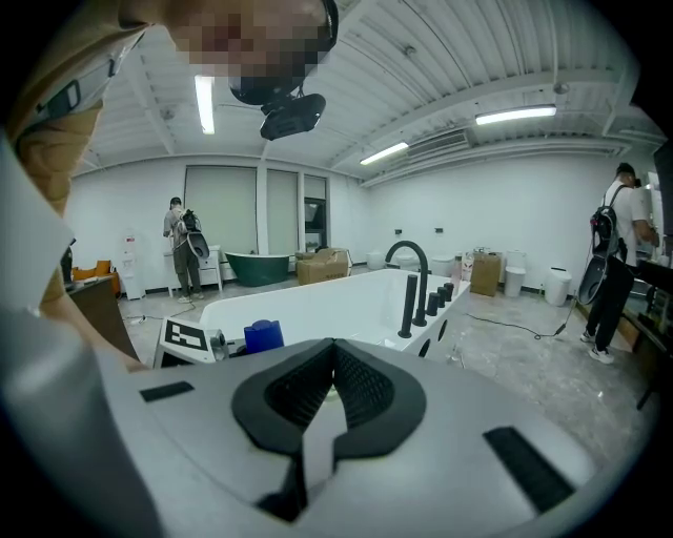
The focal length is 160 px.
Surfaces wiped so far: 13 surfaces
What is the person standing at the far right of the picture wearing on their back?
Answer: The person at the far right has a backpack on their back.
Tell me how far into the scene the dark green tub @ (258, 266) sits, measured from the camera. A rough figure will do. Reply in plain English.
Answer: 9 feet.
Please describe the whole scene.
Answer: This is a bright room with white walls, a grey floor and long ceiling lights, holding bathroom fixtures and cardboard boxes. A large white bathtub sits in the middle, just beyond the gripper. One person is close to the camera, and others stand at the left and right sides of the room.
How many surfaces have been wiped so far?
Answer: So far, 13 surfaces have been wiped.
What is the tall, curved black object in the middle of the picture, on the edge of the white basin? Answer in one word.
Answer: Faucet
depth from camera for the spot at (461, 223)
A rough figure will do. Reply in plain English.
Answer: 9 feet or so.
